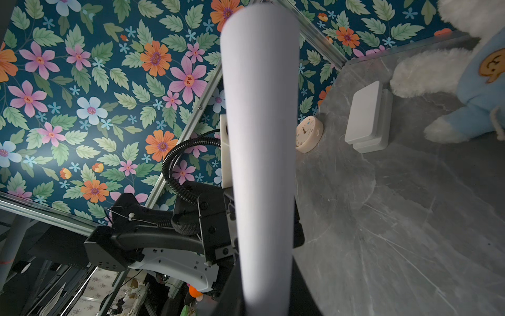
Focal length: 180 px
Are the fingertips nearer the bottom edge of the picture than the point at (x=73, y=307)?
no

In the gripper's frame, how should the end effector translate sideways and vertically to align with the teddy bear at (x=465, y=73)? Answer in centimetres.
right by 27.1, then up by 7.3

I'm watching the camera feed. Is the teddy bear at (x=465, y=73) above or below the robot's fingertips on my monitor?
above

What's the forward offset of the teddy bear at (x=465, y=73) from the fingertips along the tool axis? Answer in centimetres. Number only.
19.4

